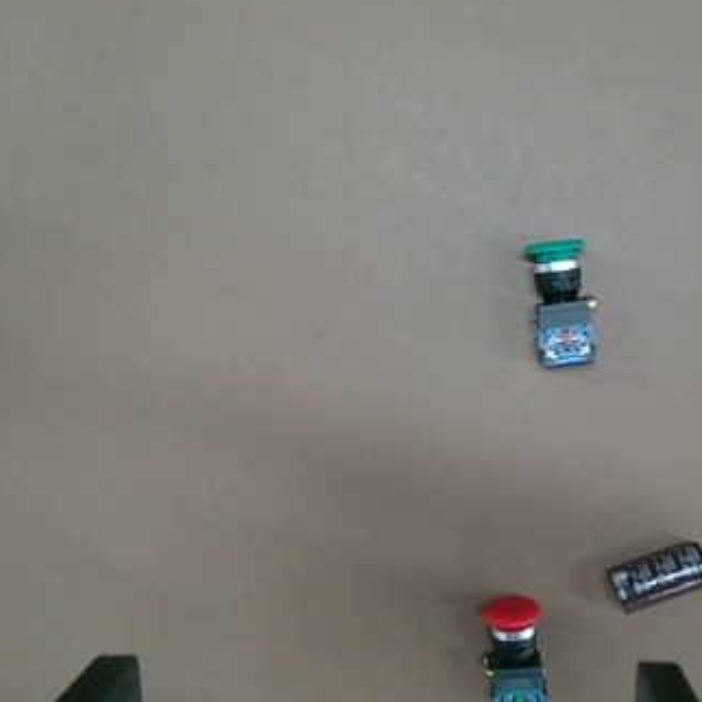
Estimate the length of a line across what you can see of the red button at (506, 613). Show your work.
Physical span ≈ 3.8 cm
Edge pixels: (482, 613), (541, 613)
Span in the image = 541 − 482 = 59 px
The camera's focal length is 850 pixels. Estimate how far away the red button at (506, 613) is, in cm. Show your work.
Depth = focal length × physical span ÷ span in the image = 850 × 3.8 ÷ 59 = 54.7 cm
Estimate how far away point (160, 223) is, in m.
0.562
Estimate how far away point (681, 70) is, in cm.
53.8
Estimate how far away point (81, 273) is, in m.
0.568
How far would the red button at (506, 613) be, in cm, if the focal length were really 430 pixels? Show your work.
Depth = focal length × physical span ÷ span in the image = 430 × 3.8 ÷ 59 = 27.7 cm
